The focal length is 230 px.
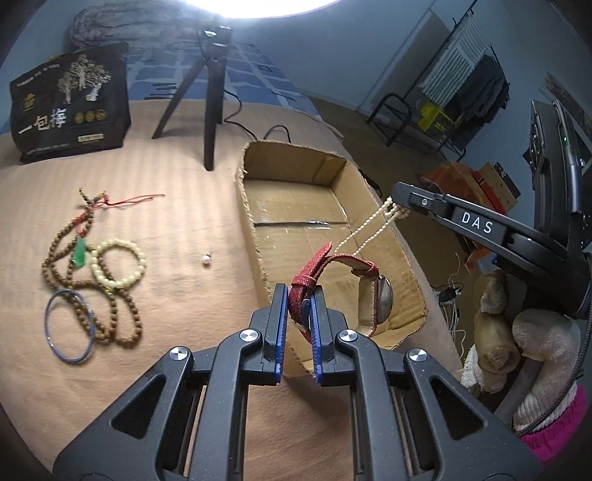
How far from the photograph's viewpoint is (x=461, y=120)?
5.436 feet

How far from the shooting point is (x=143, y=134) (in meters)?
0.284

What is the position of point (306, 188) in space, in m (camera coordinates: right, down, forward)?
(0.014, -0.068, 0.342)

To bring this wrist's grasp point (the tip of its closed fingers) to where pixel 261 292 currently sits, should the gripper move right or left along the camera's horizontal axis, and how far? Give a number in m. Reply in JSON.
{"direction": "left", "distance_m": 0.031}

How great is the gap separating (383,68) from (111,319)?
225.3 cm

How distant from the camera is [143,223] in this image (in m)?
0.213

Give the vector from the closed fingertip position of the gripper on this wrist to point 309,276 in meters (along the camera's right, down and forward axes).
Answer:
(0.007, -0.013, -0.016)

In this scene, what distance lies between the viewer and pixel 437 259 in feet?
3.339

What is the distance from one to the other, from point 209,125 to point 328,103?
177.1 centimetres

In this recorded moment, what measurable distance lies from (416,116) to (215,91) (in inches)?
77.54

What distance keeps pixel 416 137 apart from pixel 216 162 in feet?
8.394

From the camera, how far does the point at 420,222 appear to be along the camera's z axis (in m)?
1.155

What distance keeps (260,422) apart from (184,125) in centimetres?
43.3

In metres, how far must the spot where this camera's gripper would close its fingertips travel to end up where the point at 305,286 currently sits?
0.021

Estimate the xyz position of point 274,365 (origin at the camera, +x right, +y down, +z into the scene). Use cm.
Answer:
(-0.8, 4.5, 6.8)

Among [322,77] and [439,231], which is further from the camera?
[322,77]

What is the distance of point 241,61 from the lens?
71.7cm

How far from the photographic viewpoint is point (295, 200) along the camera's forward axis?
316 mm

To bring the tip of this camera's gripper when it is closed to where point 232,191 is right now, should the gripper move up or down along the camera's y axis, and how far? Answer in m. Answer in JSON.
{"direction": "up", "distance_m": 0.090}

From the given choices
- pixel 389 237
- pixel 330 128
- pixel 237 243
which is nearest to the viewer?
pixel 237 243

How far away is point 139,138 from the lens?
0.276 m

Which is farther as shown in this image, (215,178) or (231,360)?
(215,178)

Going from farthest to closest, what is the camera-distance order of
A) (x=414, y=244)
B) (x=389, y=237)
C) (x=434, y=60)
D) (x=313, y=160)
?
1. (x=434, y=60)
2. (x=414, y=244)
3. (x=313, y=160)
4. (x=389, y=237)

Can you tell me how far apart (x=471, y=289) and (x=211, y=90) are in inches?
58.37

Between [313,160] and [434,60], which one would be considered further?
[434,60]

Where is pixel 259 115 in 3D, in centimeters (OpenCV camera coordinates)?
(-7.9, -24.9, 43.6)

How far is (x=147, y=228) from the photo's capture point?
21.2 cm
